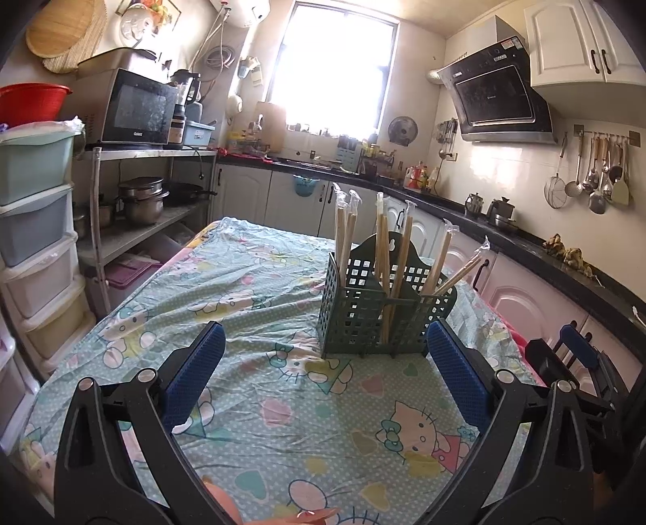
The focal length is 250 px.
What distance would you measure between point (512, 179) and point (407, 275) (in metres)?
1.334

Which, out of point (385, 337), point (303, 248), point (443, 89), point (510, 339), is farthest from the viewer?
point (443, 89)

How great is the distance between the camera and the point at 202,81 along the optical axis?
55.96 inches

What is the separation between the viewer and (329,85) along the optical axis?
1979 millimetres

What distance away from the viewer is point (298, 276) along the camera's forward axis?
0.507m

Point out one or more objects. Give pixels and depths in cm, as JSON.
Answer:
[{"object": "black microwave", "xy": [137, 107], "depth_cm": 57.3}]

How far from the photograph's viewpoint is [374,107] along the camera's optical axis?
2.082m

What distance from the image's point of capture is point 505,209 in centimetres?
106.3

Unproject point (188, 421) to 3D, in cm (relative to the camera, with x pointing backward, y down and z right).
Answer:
(-17.3, 15.5, -12.7)

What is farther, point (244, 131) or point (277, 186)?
point (244, 131)

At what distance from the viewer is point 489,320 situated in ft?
1.502

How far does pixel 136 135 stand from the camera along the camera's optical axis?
63.3cm

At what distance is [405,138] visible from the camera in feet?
6.875

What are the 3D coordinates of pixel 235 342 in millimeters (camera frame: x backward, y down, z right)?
(-291, 108, -111)

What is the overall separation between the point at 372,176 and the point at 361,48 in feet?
4.710

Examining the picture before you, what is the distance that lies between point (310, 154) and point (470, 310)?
1.983 meters

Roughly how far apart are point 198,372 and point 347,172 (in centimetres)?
212.4

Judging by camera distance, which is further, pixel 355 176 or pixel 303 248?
pixel 355 176
